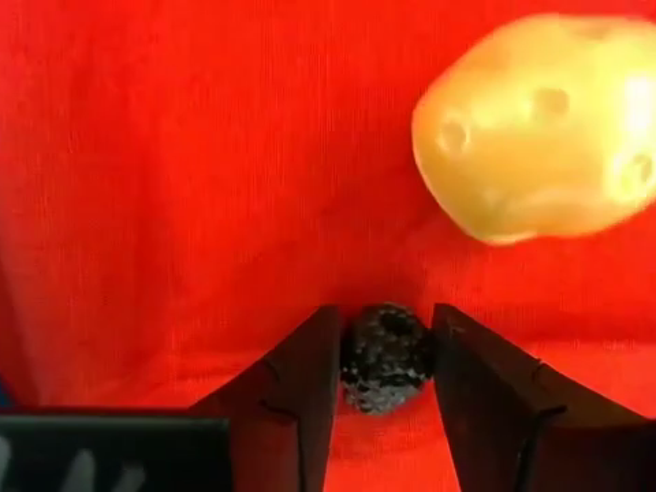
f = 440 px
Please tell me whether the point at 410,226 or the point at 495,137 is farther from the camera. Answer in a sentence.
Of the point at 410,226 and the point at 495,137, the one with the larger depth is the point at 410,226.
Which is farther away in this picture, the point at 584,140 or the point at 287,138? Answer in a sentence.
As for the point at 584,140 and the point at 287,138, the farther away is the point at 287,138.
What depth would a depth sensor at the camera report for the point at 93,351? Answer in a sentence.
The point at 93,351 sits 0.115 m from the camera.
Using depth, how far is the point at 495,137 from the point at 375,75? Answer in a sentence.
distance from the point at 495,137 to the point at 375,75 is roughly 0.039 m
